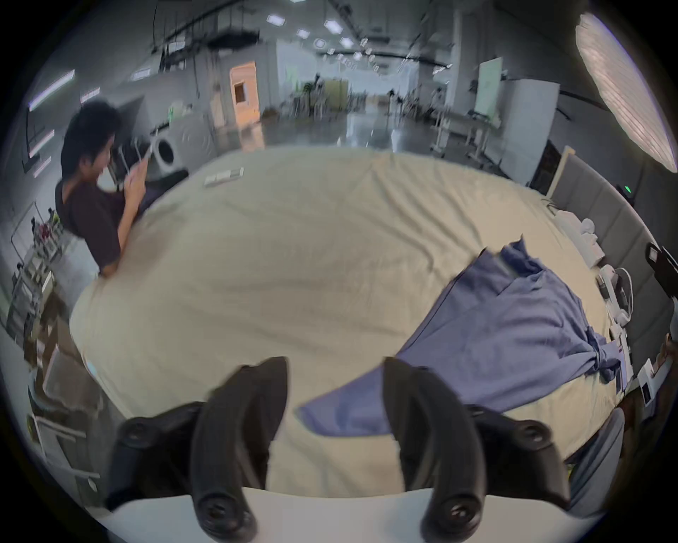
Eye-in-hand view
Which of these two is further from the camera: point [313, 288], point [178, 217]? Answer in JSON. Answer: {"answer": "point [178, 217]"}
Which of point [418, 308] and point [475, 391] is the camera farther from? Answer in JSON. Answer: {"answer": "point [418, 308]"}
Estimate the distance from the camera to point [180, 317]. (Unit: cm) Answer in JSON. Answer: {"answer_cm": 24.1}
What depth would a depth sensor at the camera report for point [289, 131]? (Unit: cm) Answer in JSON. Answer: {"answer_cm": 342.4}
How far is point [268, 101] from where the picture was taken? (Unit: cm) Answer in JSON. Answer: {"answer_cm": 448.1}
